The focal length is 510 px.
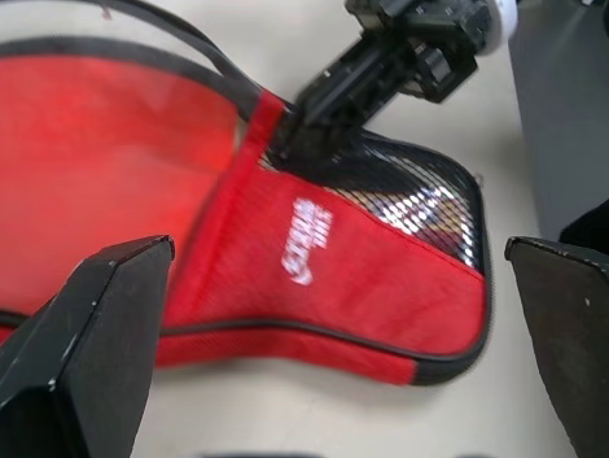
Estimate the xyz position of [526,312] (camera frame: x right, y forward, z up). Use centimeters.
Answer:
(4.2, 9.8, -1.6)

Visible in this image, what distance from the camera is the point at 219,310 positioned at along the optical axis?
0.610 ft

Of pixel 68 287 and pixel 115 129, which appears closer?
pixel 68 287

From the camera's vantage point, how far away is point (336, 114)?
8.67 inches

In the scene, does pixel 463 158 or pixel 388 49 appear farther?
pixel 463 158

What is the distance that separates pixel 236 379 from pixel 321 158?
105 millimetres

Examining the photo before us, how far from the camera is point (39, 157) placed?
0.205m

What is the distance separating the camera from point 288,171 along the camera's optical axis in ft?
0.764

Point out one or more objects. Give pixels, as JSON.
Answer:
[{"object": "case", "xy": [53, 183]}]

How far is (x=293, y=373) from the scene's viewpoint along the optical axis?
0.652 feet

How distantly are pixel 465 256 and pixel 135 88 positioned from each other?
6.82 inches

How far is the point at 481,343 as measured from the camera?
21.1cm

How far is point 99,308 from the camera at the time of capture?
0.068m

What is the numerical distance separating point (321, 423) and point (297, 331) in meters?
0.036

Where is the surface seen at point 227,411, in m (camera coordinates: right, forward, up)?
(-0.028, 0.184, -0.065)

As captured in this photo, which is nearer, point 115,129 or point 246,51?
point 115,129

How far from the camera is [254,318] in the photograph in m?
0.187

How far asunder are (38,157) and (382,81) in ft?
0.483
